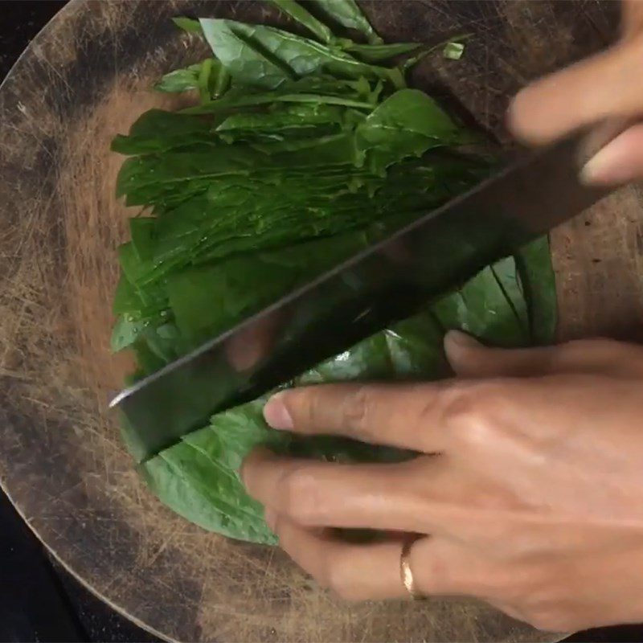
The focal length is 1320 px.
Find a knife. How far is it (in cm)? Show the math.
Position in the image: (359, 294)
Edge pixels: (126, 431), (576, 169)
Apparent size = √((576 - 126)² + (431 - 169)²) = 521 px
Actual size ≈ 17.9 cm
Depth = focal length · actual size / apparent size = 1320 · 17.9 / 521 = 45.4 cm
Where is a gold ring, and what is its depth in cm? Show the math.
Position in the image: (407, 569)
Edge pixels: (407, 538), (414, 599)
Apparent size = √((414 - 407)² + (599 - 538)²) = 61 px
Actual size ≈ 2.0 cm
Depth = focal length · actual size / apparent size = 1320 · 2.0 / 61 = 43.3 cm
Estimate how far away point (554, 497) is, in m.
0.382
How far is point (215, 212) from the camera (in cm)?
45.8
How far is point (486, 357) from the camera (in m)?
0.464
